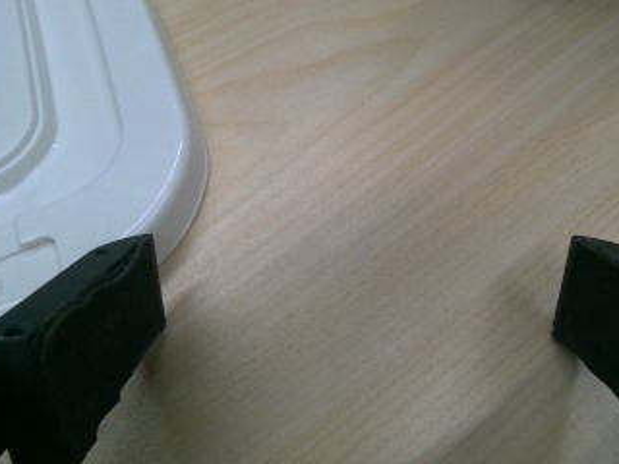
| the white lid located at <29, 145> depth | 112 mm |
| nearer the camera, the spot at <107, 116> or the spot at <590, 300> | The spot at <590, 300> |
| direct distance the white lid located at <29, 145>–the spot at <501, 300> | 127 mm |
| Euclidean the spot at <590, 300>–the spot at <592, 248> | 10 mm |
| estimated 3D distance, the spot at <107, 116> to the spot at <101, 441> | 82 mm |
